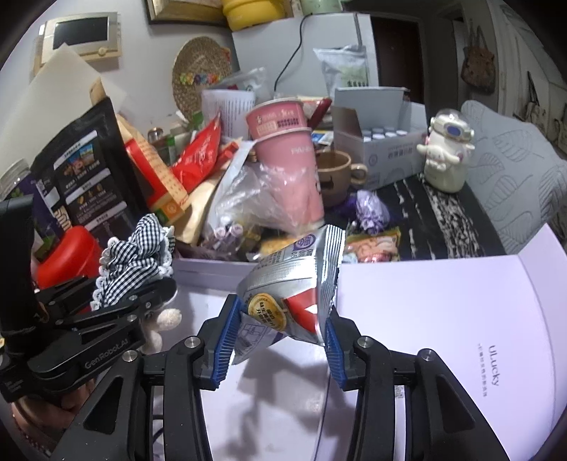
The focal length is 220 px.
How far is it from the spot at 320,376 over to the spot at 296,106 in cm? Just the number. 30.7
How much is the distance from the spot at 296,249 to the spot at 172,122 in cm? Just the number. 59.1
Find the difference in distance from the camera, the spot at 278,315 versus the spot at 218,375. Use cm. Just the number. 3.0
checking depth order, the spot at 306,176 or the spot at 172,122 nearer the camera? spot at 306,176
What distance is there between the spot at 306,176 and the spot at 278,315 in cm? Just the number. 19.0
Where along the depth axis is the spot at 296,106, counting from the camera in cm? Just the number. 24.0
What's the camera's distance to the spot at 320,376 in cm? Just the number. 17.5
